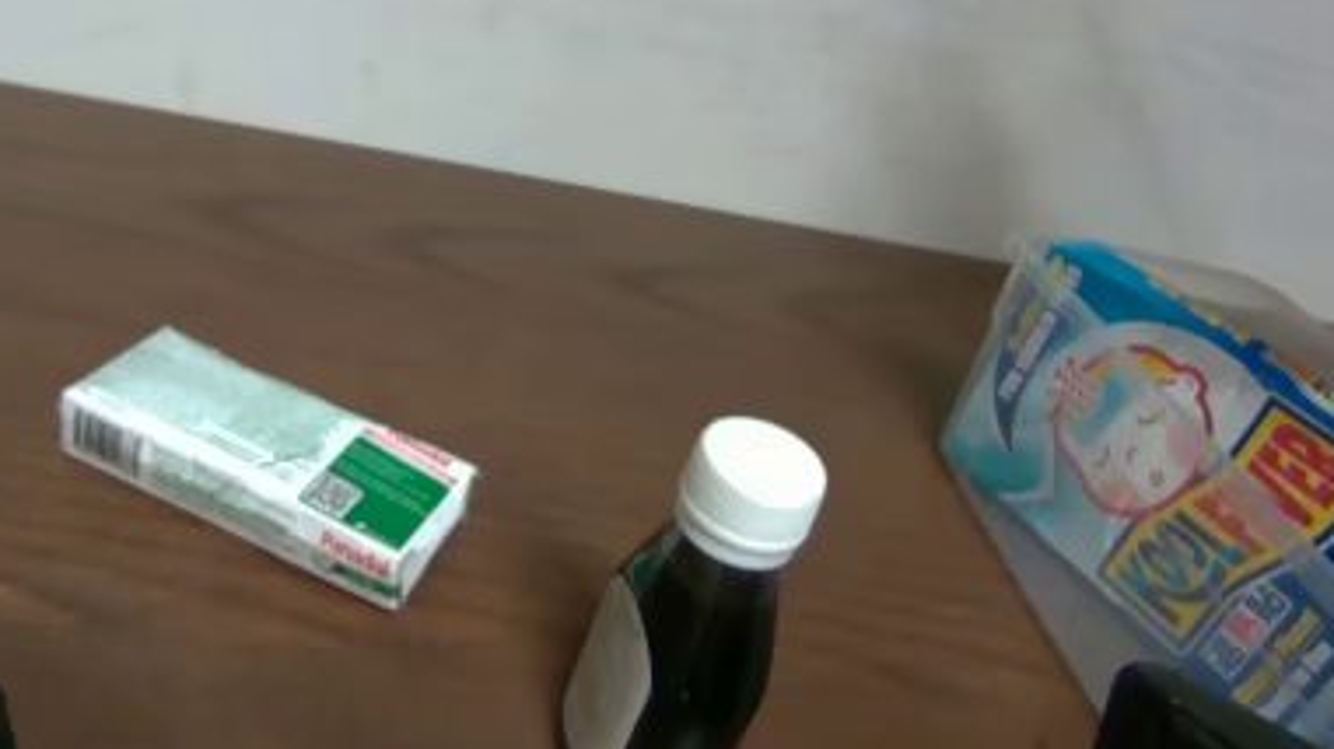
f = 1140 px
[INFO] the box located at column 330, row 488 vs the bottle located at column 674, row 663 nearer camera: bottle
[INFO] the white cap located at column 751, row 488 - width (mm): 29
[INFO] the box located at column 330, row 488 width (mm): 49
